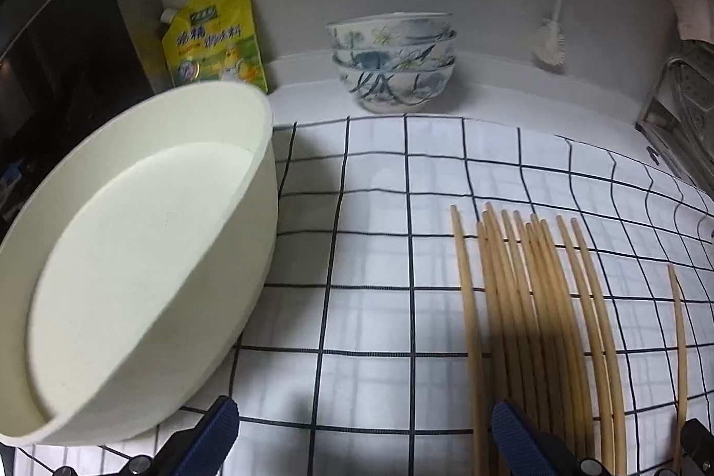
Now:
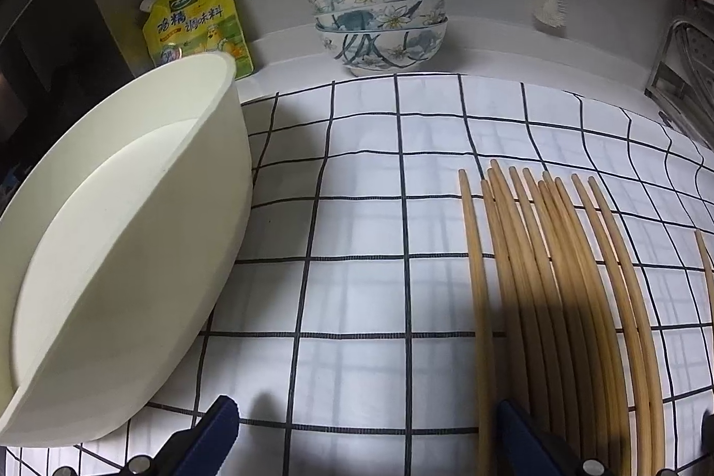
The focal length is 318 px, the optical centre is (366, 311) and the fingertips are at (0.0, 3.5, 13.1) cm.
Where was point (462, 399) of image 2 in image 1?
[455, 407]
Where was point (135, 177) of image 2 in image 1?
[162, 193]
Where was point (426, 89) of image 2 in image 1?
[432, 131]
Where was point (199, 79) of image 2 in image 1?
[231, 109]
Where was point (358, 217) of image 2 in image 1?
[371, 251]
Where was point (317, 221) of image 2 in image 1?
[336, 253]
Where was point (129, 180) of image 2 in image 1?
[156, 195]
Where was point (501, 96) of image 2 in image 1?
[499, 141]
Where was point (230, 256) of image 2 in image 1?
[262, 279]
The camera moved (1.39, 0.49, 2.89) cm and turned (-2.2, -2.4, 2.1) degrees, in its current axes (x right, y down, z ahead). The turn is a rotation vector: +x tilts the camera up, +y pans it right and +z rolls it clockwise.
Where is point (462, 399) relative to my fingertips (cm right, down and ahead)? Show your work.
Match in image 1: (455, 407)
Lens distortion: too large to triangulate
Depth by eye ~ 11.8 cm
Right of the camera ~ 3.8 cm
Down from the camera ~ 3.5 cm
From the fingertips = (right, down, depth) - fingertips = (3.8, 3.5, 11.8) - (0.0, 3.5, 13.1) = (3.8, 0.0, -1.3) cm
Is that point where the fingertips would close? maybe
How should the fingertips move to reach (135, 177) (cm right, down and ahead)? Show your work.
Match in image 1: (162, 193)
Lens distortion: too large to triangulate
Depth by eye ~ 17.6 cm
Right of the camera ~ -17.4 cm
Down from the camera ~ -10.0 cm
From the fingertips = (right, down, depth) - fingertips = (-17.4, -10.0, 17.6) - (0.0, 3.5, 13.1) = (-17.4, -13.5, 4.5) cm
Is that point where the fingertips would close? no
